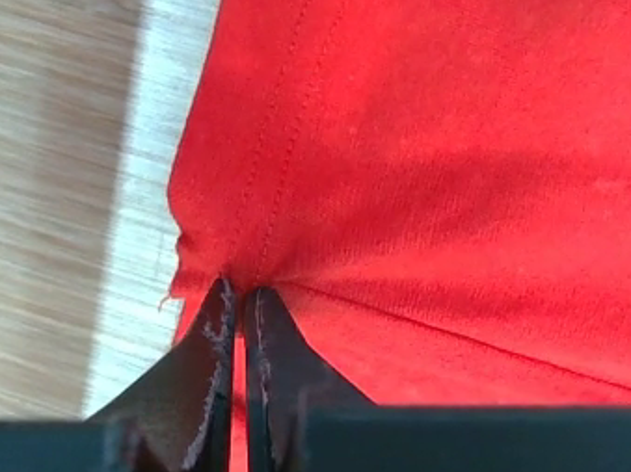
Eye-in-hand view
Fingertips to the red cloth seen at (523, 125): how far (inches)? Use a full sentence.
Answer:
The distance separating the red cloth seen at (523, 125) from the fingertips is 2.5 in.
